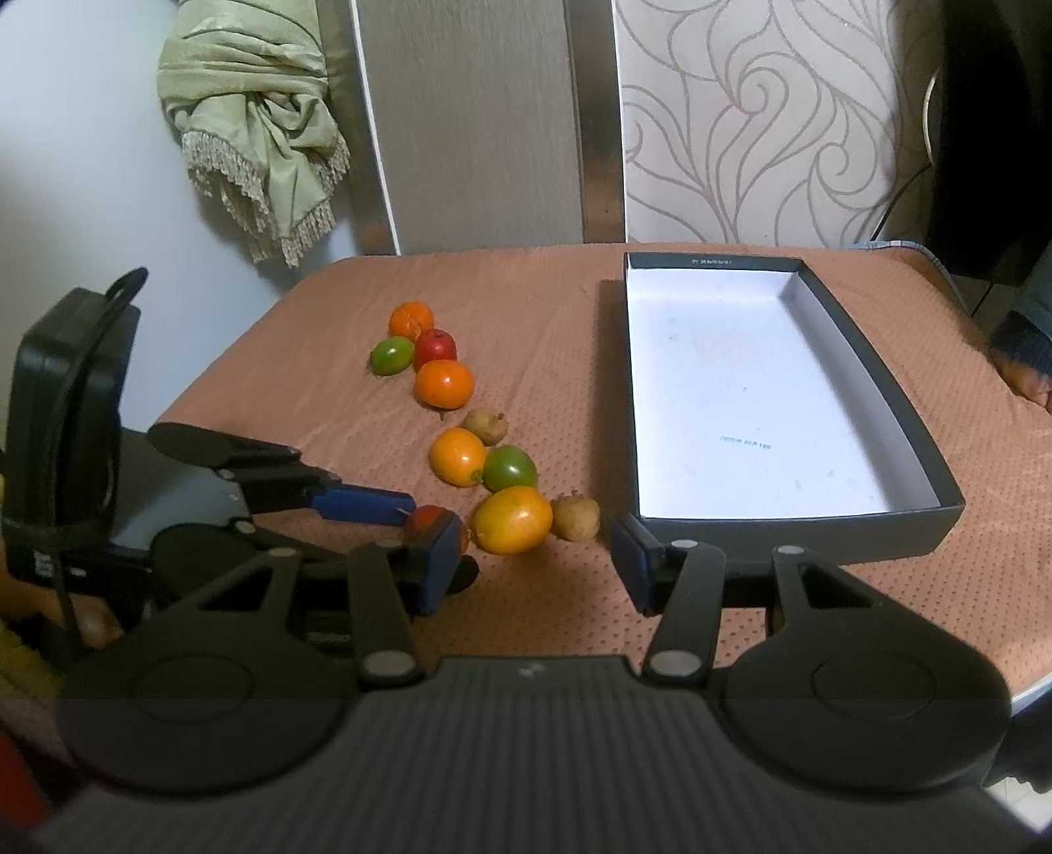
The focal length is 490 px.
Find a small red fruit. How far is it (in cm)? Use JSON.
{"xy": [432, 345], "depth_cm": 35.6}
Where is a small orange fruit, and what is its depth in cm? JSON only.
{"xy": [411, 318], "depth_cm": 40.1}
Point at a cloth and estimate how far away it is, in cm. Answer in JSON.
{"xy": [242, 84], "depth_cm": 42.3}
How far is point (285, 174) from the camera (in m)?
0.53
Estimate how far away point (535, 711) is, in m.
0.05
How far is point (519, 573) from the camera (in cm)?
22.6
